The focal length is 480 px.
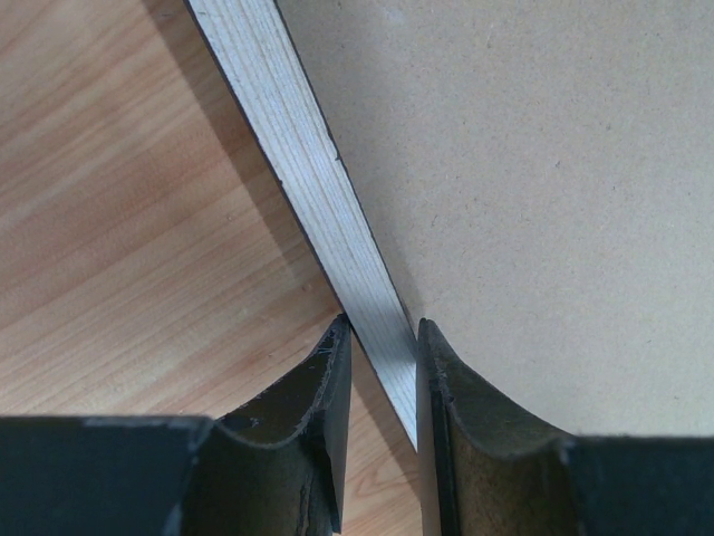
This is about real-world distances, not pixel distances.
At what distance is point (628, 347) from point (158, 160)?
0.194 meters

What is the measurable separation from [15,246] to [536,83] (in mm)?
143

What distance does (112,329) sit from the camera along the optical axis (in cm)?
13.5

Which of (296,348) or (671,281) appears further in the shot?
(671,281)

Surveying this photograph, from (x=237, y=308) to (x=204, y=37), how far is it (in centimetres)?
7.2

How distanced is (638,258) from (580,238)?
0.108 feet

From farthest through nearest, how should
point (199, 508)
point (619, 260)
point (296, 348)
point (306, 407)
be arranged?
1. point (619, 260)
2. point (296, 348)
3. point (306, 407)
4. point (199, 508)

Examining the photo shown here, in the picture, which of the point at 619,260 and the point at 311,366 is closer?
the point at 311,366

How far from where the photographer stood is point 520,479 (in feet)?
0.143

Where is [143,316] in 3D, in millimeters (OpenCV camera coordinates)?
(-59, 13, 136)

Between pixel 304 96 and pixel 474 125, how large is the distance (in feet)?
0.170

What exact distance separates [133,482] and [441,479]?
0.067 meters

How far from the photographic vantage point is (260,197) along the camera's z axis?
13.3 centimetres

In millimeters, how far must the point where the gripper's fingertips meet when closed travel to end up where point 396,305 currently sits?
8

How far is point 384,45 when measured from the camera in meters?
0.122

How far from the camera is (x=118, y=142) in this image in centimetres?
11.7

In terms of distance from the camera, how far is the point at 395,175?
13.8 centimetres

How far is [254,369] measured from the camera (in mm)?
154

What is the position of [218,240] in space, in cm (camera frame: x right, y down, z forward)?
(-3.8, -0.7, 13.4)

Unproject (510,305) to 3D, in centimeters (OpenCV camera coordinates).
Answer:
(5.5, 1.3, 17.0)

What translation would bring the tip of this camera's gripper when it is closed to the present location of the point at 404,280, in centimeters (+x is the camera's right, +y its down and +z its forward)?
(0.7, -1.5, 0.5)

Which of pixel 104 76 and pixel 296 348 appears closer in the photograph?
pixel 104 76

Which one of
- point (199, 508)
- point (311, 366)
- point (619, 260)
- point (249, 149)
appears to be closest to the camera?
point (199, 508)

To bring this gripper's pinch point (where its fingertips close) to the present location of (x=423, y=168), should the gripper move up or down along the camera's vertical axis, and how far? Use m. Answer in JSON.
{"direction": "up", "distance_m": 0.048}

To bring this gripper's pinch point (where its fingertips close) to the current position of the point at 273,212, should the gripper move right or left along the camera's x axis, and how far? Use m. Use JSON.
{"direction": "left", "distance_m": 0.032}

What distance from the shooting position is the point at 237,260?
13.8cm

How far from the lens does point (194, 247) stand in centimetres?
13.3
